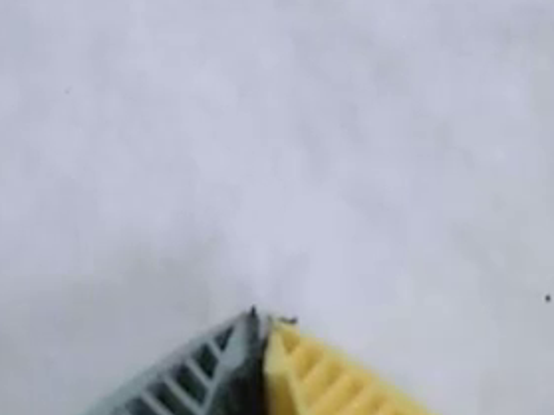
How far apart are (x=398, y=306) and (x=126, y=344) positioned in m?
0.045

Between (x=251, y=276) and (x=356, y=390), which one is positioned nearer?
(x=356, y=390)

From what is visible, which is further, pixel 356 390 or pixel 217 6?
pixel 217 6

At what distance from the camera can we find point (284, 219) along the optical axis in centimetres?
15.2

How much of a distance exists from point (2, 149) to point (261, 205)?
45 mm

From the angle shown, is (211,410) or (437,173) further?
(437,173)

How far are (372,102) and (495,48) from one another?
0.97 inches

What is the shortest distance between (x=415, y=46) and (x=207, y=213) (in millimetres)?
48

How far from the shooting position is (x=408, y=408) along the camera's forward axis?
0.108 meters

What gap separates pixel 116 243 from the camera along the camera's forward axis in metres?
0.151

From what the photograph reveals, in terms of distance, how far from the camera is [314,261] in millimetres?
150

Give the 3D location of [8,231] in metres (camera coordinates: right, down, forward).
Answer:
(-0.044, 0.004, 0.152)

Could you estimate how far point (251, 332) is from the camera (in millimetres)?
126

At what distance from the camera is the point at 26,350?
0.147m

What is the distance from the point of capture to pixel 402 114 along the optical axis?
156mm

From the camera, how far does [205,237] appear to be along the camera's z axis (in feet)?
0.497

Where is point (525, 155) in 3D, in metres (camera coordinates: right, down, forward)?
(0.043, -0.009, 0.155)

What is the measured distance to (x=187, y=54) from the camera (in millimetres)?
159

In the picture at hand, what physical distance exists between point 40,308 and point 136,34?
0.050 metres

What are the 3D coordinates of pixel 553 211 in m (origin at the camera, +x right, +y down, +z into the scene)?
(0.047, 0.001, 0.152)

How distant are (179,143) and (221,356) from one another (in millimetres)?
49
